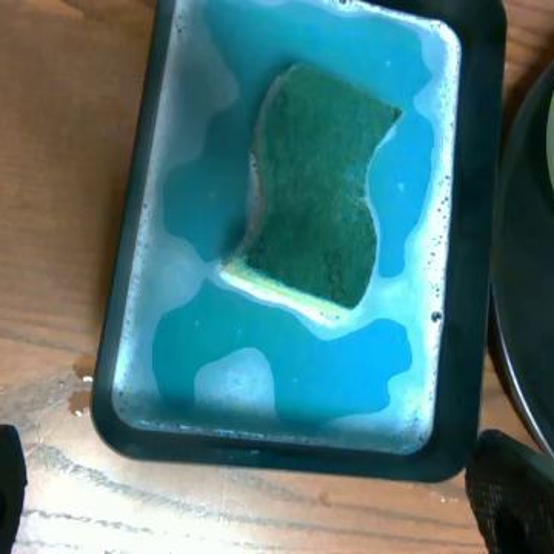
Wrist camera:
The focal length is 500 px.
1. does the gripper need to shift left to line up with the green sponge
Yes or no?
No.
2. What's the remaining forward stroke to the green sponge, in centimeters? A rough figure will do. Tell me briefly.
15 centimeters or so.
